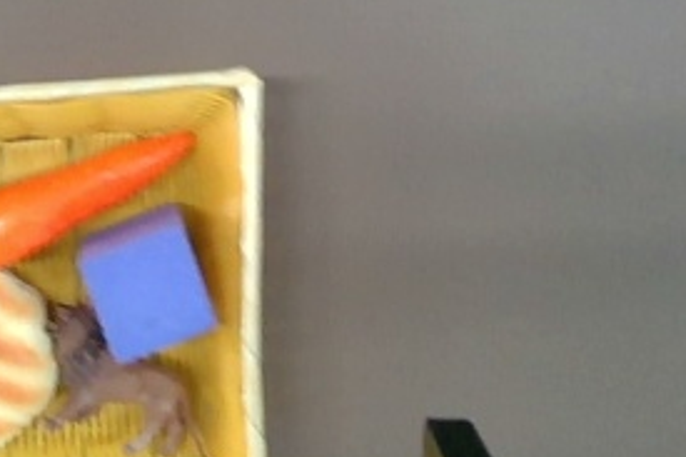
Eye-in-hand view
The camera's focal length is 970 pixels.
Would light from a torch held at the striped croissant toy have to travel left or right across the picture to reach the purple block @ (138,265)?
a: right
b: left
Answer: a
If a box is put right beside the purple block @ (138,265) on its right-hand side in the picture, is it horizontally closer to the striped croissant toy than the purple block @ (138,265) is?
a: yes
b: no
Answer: b
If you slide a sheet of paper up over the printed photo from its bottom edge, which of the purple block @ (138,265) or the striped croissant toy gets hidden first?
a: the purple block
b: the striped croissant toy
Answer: b
